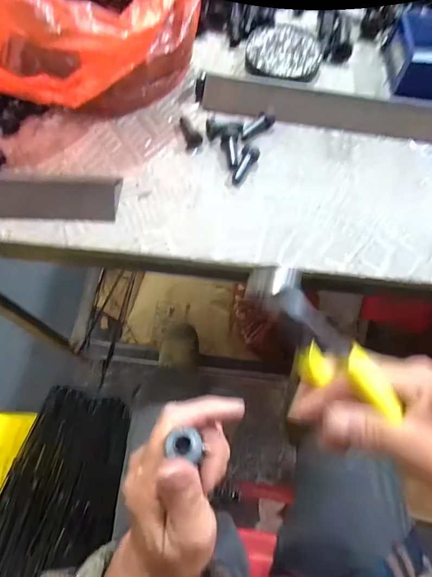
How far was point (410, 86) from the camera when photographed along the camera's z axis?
0.483 meters

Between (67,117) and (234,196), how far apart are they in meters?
0.202

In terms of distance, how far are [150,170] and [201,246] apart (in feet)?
0.325

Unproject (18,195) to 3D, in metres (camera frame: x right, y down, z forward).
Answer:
(-0.178, -0.083, 0.342)

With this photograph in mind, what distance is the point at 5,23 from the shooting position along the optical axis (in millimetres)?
296

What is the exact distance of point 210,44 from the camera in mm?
454

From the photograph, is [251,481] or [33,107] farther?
[251,481]

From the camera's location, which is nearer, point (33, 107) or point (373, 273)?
point (373, 273)

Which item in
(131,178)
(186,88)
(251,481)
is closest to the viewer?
(131,178)

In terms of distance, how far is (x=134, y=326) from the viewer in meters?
1.031

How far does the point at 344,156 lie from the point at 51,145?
29.9 centimetres

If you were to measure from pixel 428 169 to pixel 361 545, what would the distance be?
42.8cm

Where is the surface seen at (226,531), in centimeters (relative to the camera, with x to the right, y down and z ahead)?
(1.3, 30.0, 47.0)

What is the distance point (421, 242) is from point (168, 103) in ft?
0.961

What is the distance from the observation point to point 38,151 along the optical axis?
1.249 ft

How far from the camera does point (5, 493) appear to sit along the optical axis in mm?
959

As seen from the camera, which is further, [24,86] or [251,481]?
[251,481]

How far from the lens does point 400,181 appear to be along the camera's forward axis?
38.2 cm

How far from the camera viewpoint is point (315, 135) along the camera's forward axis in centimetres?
40.0

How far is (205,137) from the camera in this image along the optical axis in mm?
391

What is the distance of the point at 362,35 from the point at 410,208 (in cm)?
25.8

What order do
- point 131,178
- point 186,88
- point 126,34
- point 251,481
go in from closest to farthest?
point 126,34 < point 131,178 < point 186,88 < point 251,481

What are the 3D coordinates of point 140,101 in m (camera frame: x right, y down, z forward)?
(-0.079, -0.195, 0.398)
